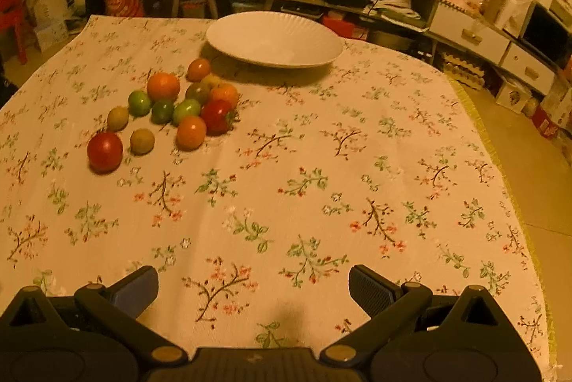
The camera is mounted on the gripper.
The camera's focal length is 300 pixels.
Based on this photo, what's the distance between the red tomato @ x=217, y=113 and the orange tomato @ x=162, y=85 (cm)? 8.5 cm
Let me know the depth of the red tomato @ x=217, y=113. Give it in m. 0.297 m
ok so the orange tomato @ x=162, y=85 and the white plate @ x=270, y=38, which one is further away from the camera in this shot the white plate
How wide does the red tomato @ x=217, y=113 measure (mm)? 33 mm
